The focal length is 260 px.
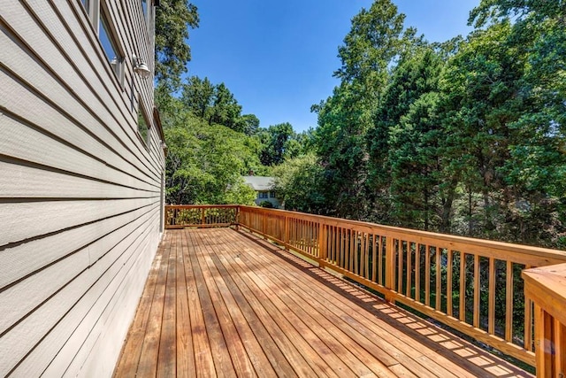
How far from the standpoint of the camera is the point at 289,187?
1909 centimetres

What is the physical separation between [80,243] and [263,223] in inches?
240

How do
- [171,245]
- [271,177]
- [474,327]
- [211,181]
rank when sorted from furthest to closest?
[271,177] → [211,181] → [171,245] → [474,327]

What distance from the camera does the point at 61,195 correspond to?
1098 millimetres

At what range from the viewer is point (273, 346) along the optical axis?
219 cm

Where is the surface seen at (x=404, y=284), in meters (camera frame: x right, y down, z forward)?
(4.98, 3.91, 10.67)

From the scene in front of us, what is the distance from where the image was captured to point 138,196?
3.28 metres

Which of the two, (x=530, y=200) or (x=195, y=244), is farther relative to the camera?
(x=530, y=200)

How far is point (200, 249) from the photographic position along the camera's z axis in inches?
238

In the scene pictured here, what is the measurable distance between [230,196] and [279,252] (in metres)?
8.56

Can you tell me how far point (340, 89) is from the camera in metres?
17.2

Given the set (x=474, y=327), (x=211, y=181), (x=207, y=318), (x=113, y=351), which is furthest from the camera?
(x=211, y=181)

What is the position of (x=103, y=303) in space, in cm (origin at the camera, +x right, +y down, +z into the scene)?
(-117, 74, 170)

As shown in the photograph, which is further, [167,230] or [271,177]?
[271,177]

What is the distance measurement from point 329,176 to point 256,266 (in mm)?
12283

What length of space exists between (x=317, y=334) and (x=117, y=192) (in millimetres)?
2122

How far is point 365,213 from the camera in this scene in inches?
584

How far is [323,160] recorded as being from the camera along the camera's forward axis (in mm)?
17594

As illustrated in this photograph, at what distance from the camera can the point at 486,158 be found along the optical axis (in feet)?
29.2

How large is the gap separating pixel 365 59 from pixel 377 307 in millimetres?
16042

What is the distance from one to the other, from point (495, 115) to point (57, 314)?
35.1 feet

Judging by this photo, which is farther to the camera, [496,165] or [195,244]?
[496,165]

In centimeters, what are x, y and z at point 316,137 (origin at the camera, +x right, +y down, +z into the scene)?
(235, -363, 1845)
